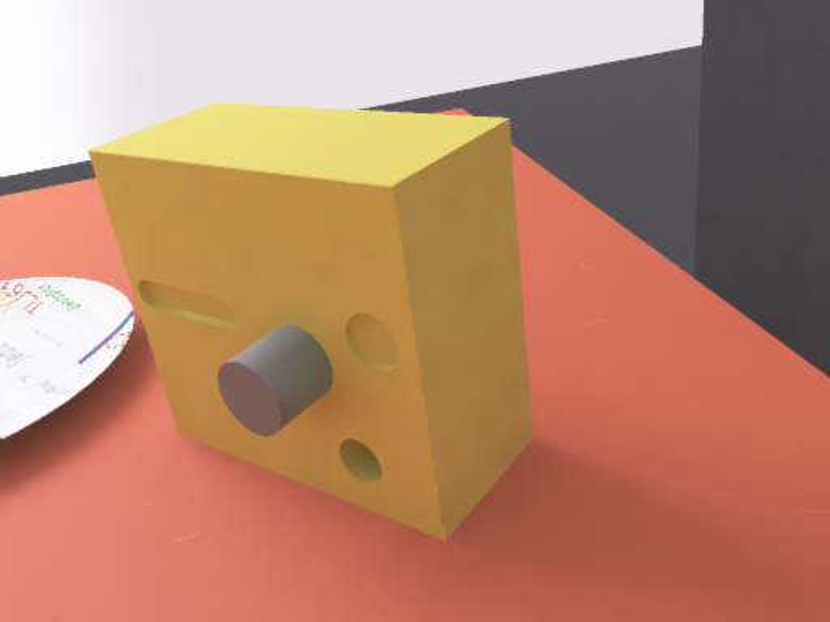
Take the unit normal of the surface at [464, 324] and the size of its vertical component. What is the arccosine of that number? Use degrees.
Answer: Roughly 90°.
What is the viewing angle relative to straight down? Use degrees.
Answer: Roughly 62°.
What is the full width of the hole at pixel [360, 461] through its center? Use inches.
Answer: Roughly 0.8 inches.
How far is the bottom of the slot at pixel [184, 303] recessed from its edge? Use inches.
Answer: Roughly 0.2 inches.
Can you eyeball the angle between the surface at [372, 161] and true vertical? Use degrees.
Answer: Roughly 90°.
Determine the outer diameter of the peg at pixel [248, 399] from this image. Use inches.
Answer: Roughly 1.2 inches.
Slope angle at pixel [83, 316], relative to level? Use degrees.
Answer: Roughly 19°.
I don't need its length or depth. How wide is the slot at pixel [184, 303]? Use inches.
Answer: Roughly 0.5 inches.
